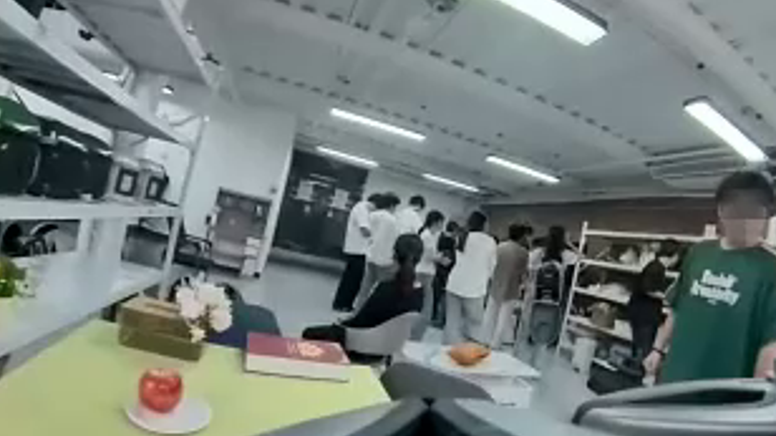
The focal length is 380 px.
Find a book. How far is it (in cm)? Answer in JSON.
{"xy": [291, 359], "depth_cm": 89.9}
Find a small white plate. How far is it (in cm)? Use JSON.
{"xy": [190, 417], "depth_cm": 57.8}
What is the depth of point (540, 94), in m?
3.672
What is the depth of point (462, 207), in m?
5.942
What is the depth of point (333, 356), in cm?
99.4
